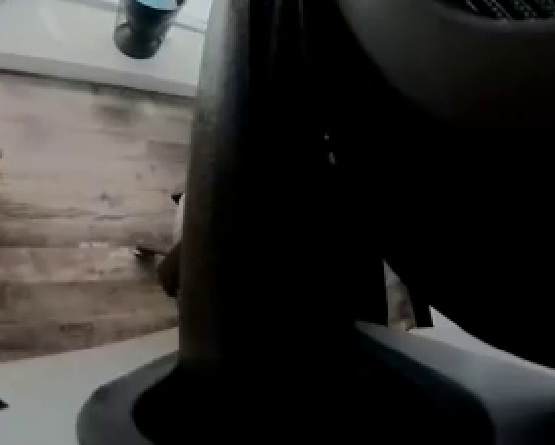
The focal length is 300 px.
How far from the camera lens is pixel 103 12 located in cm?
91.6

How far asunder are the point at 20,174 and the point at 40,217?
0.15m

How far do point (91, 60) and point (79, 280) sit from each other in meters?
0.75

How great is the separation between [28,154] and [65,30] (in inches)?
19.34

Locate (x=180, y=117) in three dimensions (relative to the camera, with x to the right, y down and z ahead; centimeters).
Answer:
(-39.7, -40.9, 110.9)

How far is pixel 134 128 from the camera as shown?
3.273 feet

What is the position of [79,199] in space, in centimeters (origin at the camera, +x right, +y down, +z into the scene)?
(-62.2, -4.9, 85.1)

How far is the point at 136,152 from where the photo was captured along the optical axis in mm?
985

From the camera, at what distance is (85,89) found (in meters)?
0.92

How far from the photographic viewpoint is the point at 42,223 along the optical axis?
0.77m

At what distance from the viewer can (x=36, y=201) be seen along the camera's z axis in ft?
2.54

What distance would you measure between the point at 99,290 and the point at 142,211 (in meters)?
0.28

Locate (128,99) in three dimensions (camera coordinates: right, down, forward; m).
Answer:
(-0.577, -0.447, 1.006)

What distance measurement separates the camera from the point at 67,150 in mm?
853

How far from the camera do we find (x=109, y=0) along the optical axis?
0.92 metres

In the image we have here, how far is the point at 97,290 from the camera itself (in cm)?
82.6

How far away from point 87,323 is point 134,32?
0.96 meters
